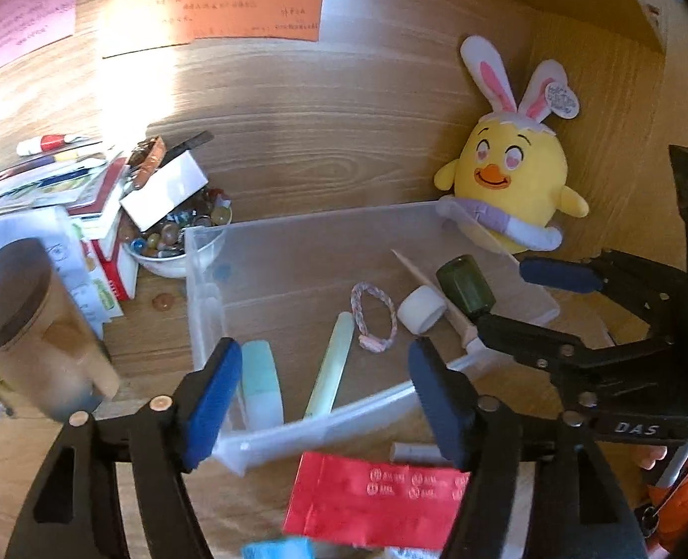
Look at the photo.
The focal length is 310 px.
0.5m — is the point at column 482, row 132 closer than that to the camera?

Yes.

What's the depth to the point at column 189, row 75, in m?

0.21m.

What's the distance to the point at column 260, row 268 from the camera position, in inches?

It's roughly 10in from the lens.

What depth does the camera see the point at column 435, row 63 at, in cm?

Looks like 29cm.

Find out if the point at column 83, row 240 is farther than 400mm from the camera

No.

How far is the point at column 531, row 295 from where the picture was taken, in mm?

That's 226mm.

